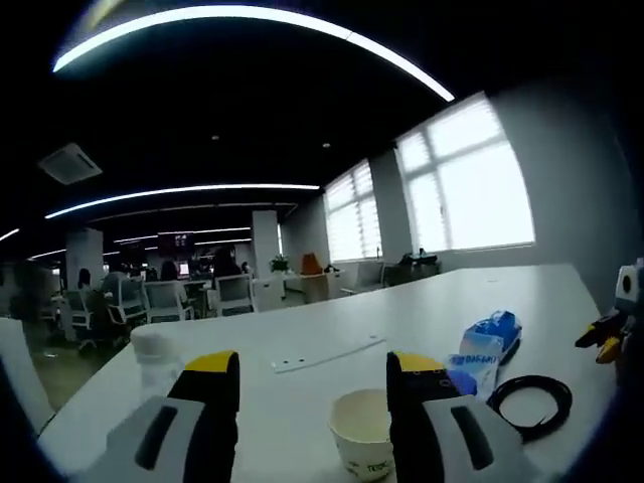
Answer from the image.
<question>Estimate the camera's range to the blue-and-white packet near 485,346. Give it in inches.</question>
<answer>About 10.4 inches.</answer>
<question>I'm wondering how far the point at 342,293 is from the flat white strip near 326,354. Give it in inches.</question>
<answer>About 115.1 inches.</answer>
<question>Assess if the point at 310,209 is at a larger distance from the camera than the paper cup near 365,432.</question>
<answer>Yes.</answer>
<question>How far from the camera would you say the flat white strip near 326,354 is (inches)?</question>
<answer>About 17.7 inches.</answer>
